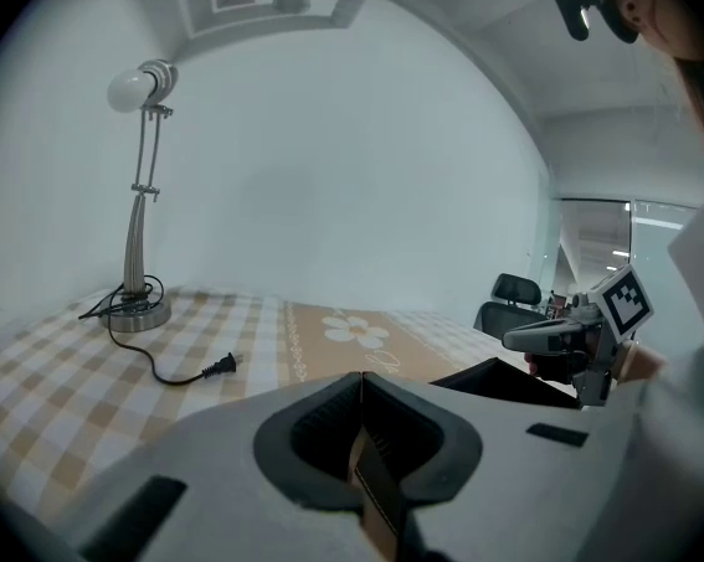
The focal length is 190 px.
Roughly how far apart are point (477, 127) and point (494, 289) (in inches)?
38.65

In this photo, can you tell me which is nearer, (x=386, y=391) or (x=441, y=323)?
(x=386, y=391)

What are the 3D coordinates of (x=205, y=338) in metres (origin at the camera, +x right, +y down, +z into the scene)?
(-0.262, 0.102, 0.279)

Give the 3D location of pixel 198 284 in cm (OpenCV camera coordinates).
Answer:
(-43.3, 1.0, 44.4)

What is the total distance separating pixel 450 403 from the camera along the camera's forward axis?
62 millimetres

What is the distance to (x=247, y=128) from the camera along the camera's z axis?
40.4cm

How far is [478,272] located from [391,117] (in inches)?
34.15

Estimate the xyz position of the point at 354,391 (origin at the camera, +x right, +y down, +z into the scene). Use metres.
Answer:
(0.001, 0.060, 0.092)

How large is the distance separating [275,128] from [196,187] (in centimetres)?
27.6

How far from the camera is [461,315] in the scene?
91.6 centimetres

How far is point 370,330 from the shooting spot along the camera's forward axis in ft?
1.562

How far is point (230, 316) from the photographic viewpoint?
0.381 m

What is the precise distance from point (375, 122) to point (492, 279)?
1.064 metres

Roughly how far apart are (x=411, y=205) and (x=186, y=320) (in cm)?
75.5

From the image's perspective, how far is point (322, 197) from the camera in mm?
531

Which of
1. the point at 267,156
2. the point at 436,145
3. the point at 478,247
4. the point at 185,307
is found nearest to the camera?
the point at 185,307

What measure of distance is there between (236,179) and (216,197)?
74 millimetres

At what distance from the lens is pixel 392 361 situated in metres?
0.342

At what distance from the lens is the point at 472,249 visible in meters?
0.848

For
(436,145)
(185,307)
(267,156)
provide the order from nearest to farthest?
(185,307), (267,156), (436,145)

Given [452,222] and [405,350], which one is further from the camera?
[452,222]

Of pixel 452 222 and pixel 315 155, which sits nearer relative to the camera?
pixel 315 155

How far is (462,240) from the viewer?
0.804 metres
